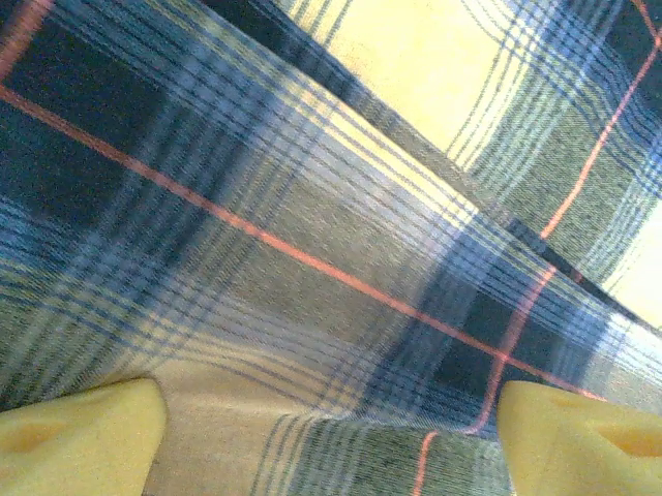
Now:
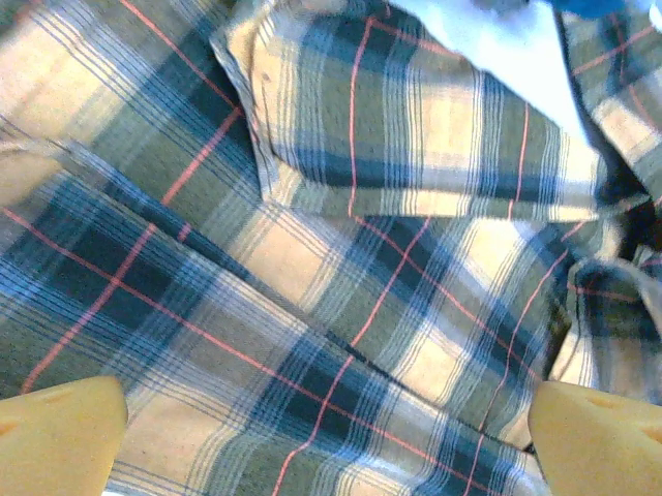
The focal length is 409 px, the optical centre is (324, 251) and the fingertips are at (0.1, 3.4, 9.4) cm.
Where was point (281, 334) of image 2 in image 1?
[425, 228]
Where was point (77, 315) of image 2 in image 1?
out of view
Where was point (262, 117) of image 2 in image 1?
out of view
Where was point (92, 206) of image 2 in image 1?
out of view
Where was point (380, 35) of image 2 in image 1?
out of view
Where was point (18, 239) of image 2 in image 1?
out of view
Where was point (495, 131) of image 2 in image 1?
out of view
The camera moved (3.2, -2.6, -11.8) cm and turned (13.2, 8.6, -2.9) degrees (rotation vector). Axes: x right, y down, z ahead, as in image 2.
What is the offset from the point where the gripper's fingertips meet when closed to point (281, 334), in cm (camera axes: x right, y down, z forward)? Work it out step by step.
Match in image 1: (425, 228)
Lens distortion: small
With the camera's turn undone = (425, 228) rotated by (-13.2, -8.6, 2.9) degrees = (361, 326)
Shift in x = 361 − 281 = 80 px
Pixels from centre = 361 − 324 = 37 px
Depth = (focal length × move right − pixels from centre × move ahead) / shift = (409 × 3.2 − 37 × (-11.8)) / 80 = (1308.8 − (-436.6)) / 80 = 1745.4 / 80 = 21.8 cm
Right of the camera = (x − centre x) × depth / focal length = (281 − 324) × 21.8 / 409 = -2.3 cm
Down from the camera = (y − centre y) × depth / focal length = (334 − 251) × 21.8 / 409 = 4.4 cm
From the fingertips = (right, down, depth) − fingertips = (-2.3, 4.4, 21.8) − (0.1, 3.4, 9.4) = (-2.4, 1.0, 12.4) cm
Between the fingers? no
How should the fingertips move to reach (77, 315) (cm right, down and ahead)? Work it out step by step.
Match in image 1: out of view, so can't triangulate
Depth by eye ≈ 16.7 cm
Right of the camera = (x − centre x) × depth / focal length = (77 − 324) × 16.7 / 409 = -10.1 cm
Down from the camera = (y − centre y) × depth / focal length = (315 − 251) × 16.7 / 409 = 2.6 cm
From the fingertips = (right, down, depth) − fingertips = (-10.1, 2.6, 16.7) − (0.1, 3.4, 9.4) = (-10.2, -0.8, 7.3) cm
Between the fingers? no
